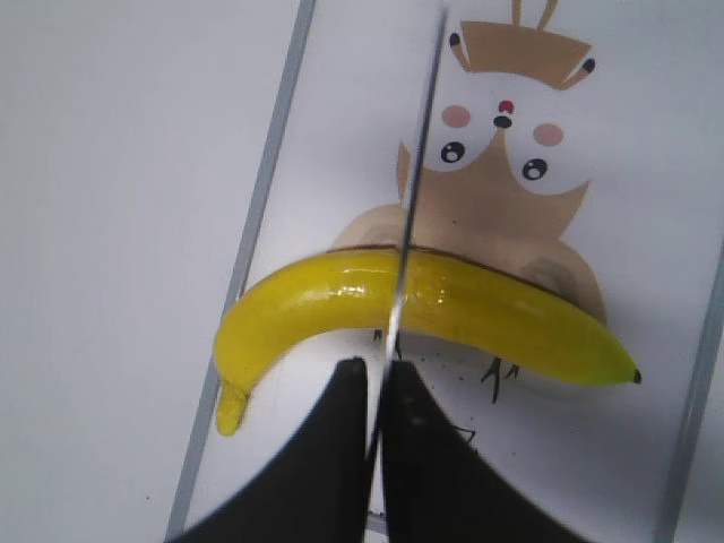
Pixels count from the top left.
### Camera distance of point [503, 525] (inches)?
2.5 in.

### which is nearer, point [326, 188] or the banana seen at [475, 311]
The banana seen at [475, 311].

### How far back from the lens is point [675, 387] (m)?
0.250 m.

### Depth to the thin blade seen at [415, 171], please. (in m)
0.260 m.

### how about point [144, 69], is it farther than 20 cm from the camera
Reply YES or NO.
YES.

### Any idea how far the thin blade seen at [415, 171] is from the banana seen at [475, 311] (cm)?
7.3 cm.

